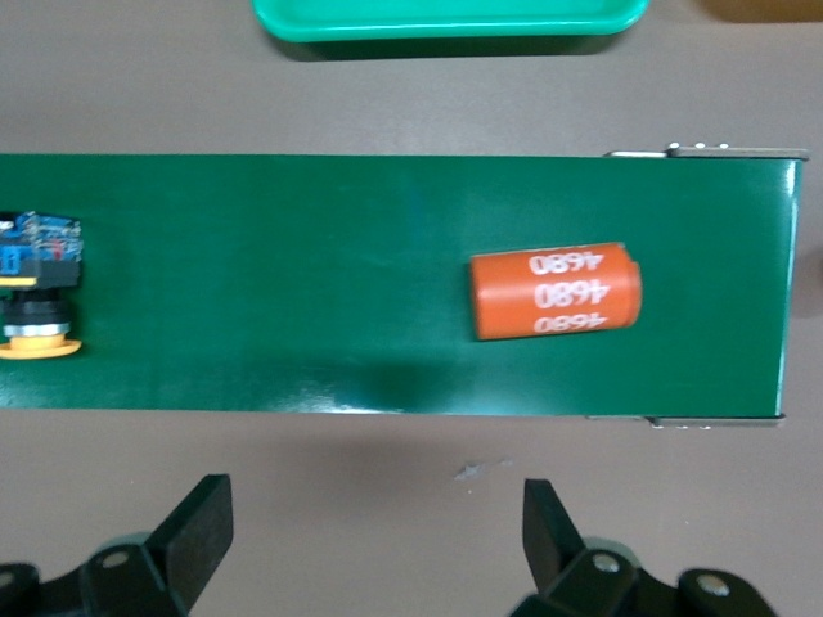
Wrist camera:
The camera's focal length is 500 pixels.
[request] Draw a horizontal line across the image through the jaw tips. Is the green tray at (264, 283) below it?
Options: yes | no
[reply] no
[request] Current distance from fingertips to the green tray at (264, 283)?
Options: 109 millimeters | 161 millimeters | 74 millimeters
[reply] 161 millimeters
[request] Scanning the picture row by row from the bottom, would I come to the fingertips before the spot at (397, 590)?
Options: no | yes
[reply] no
